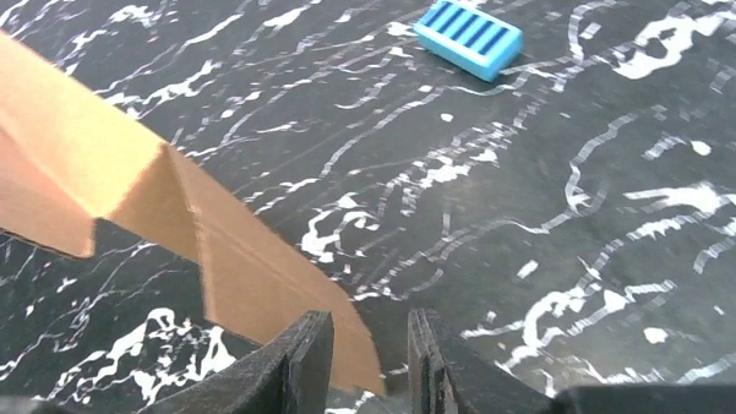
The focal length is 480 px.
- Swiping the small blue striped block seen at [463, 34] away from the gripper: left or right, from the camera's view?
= right
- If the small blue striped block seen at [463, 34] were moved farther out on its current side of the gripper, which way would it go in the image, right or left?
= right
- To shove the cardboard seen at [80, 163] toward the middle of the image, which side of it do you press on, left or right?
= left
